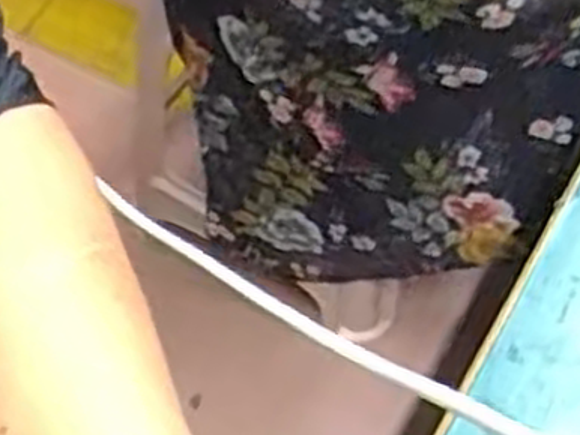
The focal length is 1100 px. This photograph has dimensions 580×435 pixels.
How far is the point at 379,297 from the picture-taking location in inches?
44.74

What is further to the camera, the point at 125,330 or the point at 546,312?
the point at 546,312

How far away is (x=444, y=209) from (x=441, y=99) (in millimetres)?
136

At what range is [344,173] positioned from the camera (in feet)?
3.396

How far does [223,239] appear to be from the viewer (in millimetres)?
1168

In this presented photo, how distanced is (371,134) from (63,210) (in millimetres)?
643

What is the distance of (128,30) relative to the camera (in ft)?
5.198

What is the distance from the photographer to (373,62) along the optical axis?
0.904 metres

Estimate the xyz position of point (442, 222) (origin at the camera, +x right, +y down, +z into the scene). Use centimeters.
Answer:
(14.3, 0.5, 103.0)

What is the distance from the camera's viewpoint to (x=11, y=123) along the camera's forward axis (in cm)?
37.1

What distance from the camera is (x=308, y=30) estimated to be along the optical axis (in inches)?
35.70

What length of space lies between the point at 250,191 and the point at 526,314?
688mm

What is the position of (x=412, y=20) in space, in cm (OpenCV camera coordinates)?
(9.3, -14.9, 84.7)

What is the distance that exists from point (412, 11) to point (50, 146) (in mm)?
509

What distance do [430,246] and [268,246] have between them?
182 mm

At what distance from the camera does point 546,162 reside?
94.0 cm

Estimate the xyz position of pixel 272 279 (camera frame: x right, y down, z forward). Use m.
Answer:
(-0.018, 0.067, 1.173)

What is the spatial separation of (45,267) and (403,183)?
2.294ft

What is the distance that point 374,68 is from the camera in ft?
2.987
